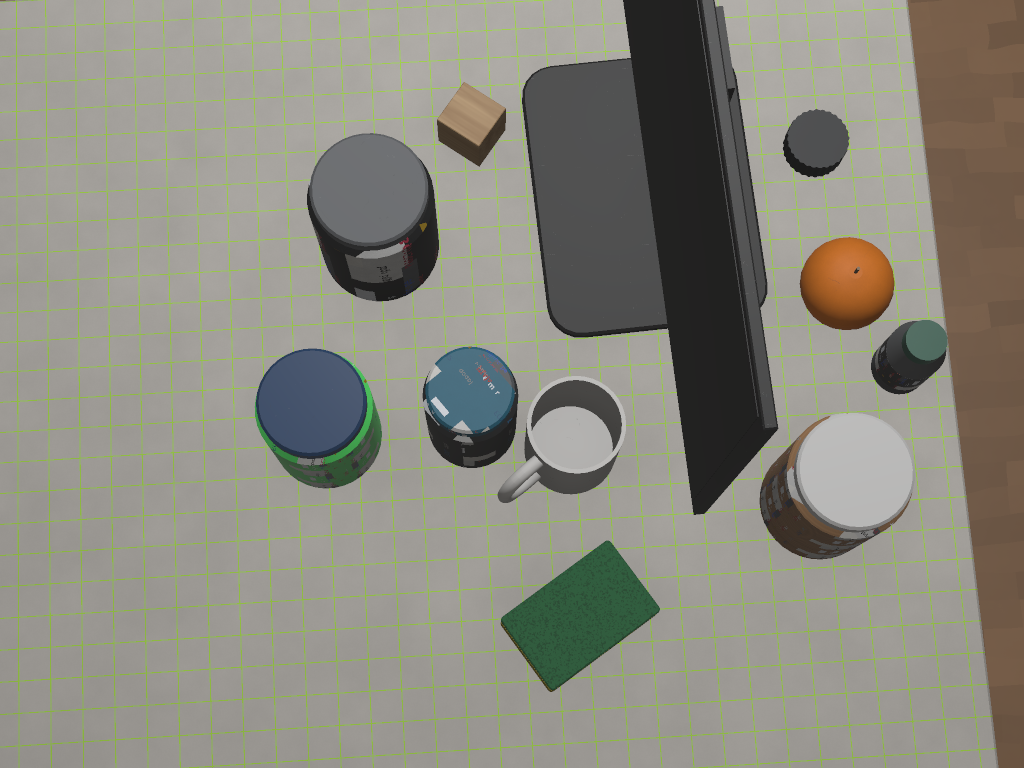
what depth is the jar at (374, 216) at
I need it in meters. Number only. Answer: 1.21
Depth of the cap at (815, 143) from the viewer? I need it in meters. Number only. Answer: 1.35
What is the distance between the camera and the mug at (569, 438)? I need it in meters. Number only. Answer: 1.32
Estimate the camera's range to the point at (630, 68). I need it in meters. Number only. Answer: 1.37
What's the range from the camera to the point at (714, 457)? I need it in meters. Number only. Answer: 1.10
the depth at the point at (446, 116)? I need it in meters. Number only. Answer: 1.32
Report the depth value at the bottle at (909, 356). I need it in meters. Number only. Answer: 1.26
